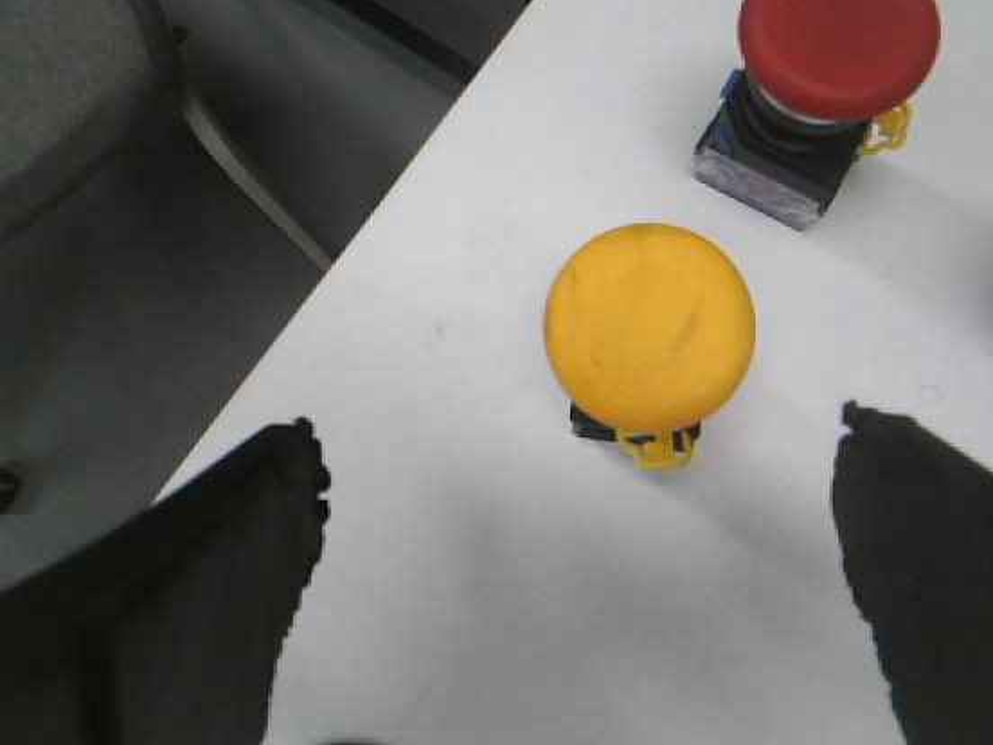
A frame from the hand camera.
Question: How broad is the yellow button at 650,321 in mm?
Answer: Approx. 37 millimetres.

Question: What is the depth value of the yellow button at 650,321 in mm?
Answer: Approx. 157 millimetres.

